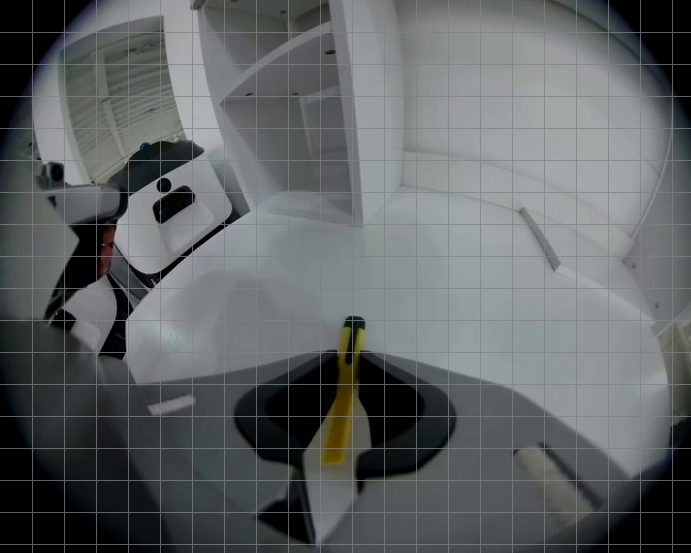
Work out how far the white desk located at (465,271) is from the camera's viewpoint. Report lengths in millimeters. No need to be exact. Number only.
160
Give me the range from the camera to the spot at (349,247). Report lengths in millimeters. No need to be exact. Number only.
206
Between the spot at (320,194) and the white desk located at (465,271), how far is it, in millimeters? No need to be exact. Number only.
303
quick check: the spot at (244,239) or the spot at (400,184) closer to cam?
spot at (244,239)
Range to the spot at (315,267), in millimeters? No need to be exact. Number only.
187
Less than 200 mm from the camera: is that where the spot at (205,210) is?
No.
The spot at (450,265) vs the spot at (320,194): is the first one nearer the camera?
Yes.
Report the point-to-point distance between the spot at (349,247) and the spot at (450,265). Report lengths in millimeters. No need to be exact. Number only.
124
